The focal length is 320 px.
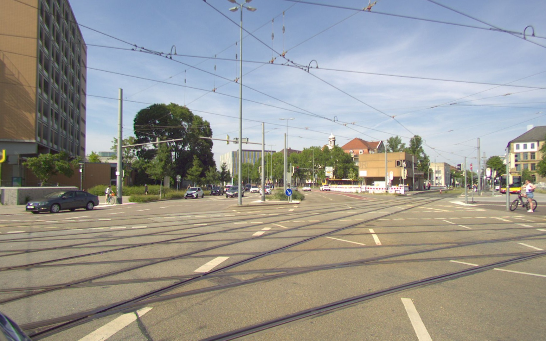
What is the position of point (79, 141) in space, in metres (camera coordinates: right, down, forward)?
(-47.56, -7.05, 76.54)

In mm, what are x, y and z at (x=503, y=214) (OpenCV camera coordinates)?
(11070, 2041, 15440)

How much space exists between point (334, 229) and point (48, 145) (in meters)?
56.7

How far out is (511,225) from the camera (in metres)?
11.3

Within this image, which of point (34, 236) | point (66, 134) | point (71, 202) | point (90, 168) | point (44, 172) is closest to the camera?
point (34, 236)

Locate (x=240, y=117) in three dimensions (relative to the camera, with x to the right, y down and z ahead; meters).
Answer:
(-2.32, -3.68, 22.65)

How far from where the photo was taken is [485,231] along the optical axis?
9.87 m

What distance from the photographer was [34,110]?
44.6 metres

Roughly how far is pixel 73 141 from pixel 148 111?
1803 cm

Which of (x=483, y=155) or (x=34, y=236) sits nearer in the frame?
(x=34, y=236)

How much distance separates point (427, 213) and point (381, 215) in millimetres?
2477

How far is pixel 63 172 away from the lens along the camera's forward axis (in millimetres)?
44777

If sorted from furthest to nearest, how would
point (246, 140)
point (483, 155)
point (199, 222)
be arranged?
point (483, 155) → point (246, 140) → point (199, 222)

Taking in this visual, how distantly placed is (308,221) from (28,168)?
51.8m

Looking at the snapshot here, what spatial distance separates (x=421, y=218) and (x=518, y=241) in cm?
569

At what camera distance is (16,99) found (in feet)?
144

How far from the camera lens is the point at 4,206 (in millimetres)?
24855

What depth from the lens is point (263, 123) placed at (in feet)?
98.3

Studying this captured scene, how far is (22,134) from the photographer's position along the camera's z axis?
43904 millimetres

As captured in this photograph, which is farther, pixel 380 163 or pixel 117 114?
pixel 380 163

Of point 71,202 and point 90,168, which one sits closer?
point 71,202

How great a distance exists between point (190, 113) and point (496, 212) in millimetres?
71461

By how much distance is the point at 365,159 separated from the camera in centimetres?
6587
